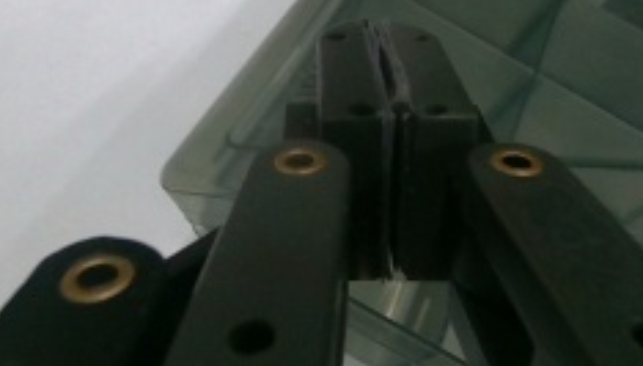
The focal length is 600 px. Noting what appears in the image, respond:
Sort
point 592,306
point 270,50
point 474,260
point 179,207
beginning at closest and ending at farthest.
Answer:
point 592,306
point 474,260
point 179,207
point 270,50

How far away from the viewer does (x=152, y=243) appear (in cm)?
17.7

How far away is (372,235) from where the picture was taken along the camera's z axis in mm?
95

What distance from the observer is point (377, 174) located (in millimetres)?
91

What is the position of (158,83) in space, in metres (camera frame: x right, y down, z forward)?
(-0.056, -0.034, 0.202)

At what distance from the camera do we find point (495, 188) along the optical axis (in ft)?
0.25

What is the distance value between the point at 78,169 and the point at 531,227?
5.91 inches

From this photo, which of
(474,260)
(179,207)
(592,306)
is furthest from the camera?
(179,207)

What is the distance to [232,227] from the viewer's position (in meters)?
0.07

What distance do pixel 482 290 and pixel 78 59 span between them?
0.544 ft

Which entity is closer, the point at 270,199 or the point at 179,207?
the point at 270,199

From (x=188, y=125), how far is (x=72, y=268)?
0.442 ft

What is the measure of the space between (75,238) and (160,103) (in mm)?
52

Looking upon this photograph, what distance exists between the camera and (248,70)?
0.688ft

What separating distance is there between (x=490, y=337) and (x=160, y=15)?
17.8cm

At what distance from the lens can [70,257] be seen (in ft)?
0.22

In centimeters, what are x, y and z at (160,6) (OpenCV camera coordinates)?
(-6.0, -6.5, 21.7)

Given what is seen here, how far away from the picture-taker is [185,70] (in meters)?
0.21

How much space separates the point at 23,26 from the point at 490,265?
0.604 ft

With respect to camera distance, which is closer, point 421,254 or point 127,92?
point 421,254

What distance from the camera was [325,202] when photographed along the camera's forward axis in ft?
0.24

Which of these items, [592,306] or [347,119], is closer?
[592,306]

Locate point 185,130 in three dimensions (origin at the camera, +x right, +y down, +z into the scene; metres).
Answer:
(-0.045, -0.017, 0.197)
